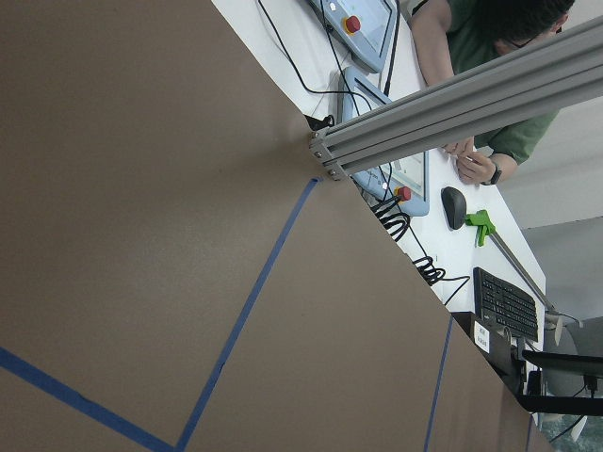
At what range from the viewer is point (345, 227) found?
598mm

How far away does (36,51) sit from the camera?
0.342m

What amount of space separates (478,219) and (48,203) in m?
1.085

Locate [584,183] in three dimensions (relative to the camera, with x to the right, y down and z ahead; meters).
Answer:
(1.407, -0.226, 2.174)

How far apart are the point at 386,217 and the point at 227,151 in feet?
1.289

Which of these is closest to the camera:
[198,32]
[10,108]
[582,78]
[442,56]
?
[10,108]

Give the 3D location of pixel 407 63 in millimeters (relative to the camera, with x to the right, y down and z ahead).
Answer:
(256, -401, 1064)

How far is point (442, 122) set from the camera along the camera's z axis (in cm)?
46.7

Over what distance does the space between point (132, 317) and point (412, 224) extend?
2.298ft

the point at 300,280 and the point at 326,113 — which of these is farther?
the point at 326,113

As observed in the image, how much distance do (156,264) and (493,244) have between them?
1126mm

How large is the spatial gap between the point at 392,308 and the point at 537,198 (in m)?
2.004

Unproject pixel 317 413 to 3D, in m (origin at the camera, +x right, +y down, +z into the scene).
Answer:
(0.018, 0.211, 0.499)

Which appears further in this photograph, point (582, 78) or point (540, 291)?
point (540, 291)

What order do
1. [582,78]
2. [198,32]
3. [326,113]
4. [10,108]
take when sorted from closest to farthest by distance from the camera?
[10,108], [582,78], [198,32], [326,113]

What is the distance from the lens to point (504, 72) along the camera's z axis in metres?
0.402

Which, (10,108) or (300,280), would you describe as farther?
(300,280)

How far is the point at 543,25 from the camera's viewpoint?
1.050 meters

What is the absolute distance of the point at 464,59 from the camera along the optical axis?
1259 millimetres

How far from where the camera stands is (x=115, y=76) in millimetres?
388

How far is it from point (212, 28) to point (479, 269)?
3.021ft

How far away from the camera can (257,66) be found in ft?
1.722

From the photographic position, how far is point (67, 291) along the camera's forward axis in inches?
12.96
